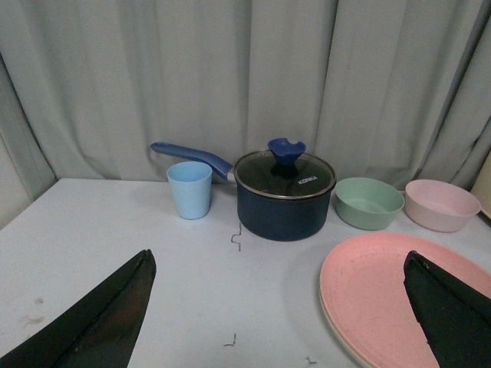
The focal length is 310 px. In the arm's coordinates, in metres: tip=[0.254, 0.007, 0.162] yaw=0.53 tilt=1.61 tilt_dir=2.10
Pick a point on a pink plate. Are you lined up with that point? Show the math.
Pink plate: pixel (368, 300)
Where the gripper would land if lowered vertically: below the image
Error right in the image ≈ 0.158 m
Error up in the image ≈ 0.196 m
Image right, in the arm's axes = (cos(yaw), sin(yaw)) = (cos(0.53), sin(0.53)) = (0.863, 0.506)
Image up, in the arm's axes = (-sin(yaw), cos(yaw)) = (-0.506, 0.863)
Move = error right * image right + error up * image up = 0.158 * (0.863, 0.506) + 0.196 * (-0.506, 0.863) = (0.037, 0.249) m
Goal = tip + move = (0.254, 0.007) + (0.037, 0.249) = (0.291, 0.256) m
Length of the move = sqrt(0.037^2 + 0.249^2) = 0.252 m
Lined up (within 0.02 m)? 0.252 >= 0.02, so no
